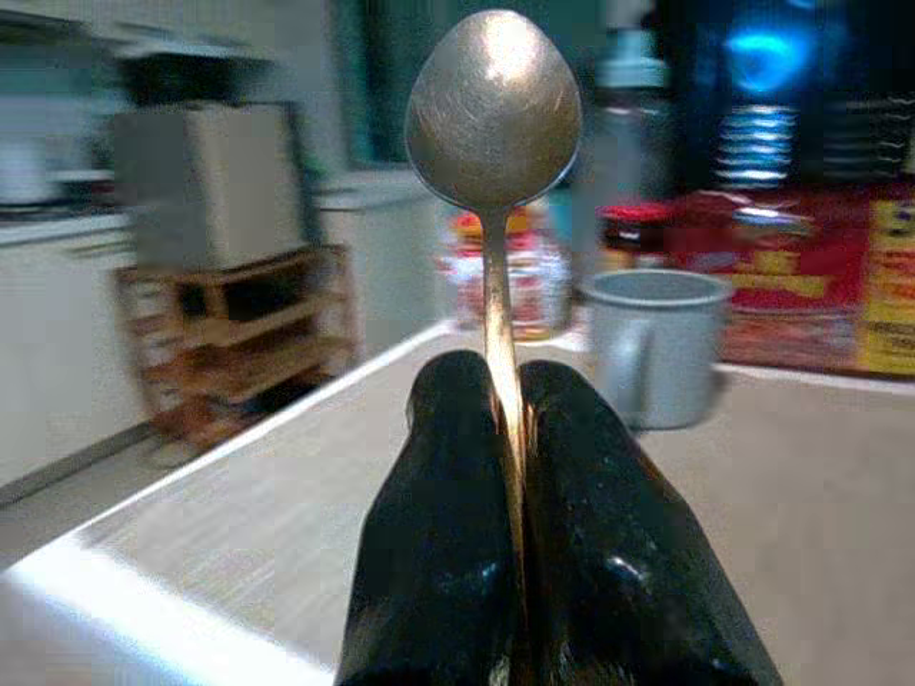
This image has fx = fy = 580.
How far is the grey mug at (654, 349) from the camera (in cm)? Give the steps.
Physical size ≈ 7.1 cm
Edges: (589, 349), (718, 349)
Size in the image = 718 - 589 = 129 px
Distance = focal length * physical size / size in the image = 580 * 7.1 / 129 = 31.9 cm
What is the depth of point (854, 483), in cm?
28.2
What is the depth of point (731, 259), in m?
0.411
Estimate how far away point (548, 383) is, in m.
0.085
